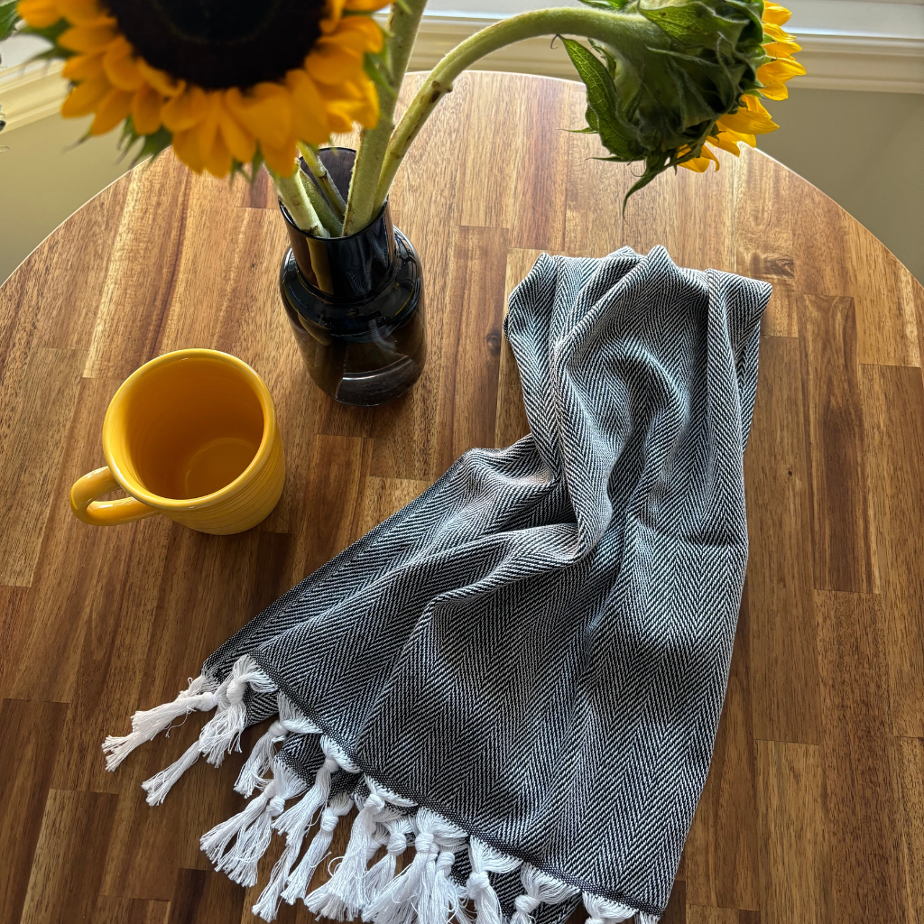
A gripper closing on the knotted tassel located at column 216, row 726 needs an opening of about two centimetres.
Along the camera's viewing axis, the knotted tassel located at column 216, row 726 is seventy centimetres out.
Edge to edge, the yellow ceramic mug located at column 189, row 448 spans thirteen centimetres.
